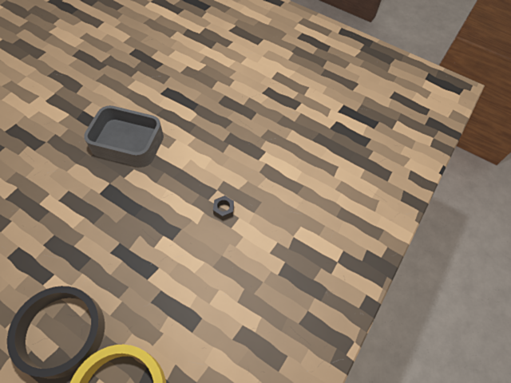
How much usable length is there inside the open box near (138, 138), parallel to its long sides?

8.2 centimetres

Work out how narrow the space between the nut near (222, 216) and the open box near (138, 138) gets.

11.0 centimetres

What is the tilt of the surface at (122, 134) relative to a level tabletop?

0 degrees

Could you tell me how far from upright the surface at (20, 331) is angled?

0 degrees

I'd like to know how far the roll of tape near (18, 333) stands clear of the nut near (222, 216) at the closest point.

17.1 centimetres

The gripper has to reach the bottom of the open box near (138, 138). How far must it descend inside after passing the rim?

2.5 centimetres

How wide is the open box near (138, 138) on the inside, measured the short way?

6.0 centimetres

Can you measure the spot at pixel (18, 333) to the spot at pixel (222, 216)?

25.2 centimetres

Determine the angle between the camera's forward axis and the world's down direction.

29 degrees

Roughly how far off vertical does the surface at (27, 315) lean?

1 degree

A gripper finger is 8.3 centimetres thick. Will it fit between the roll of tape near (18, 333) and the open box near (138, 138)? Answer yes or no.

Yes

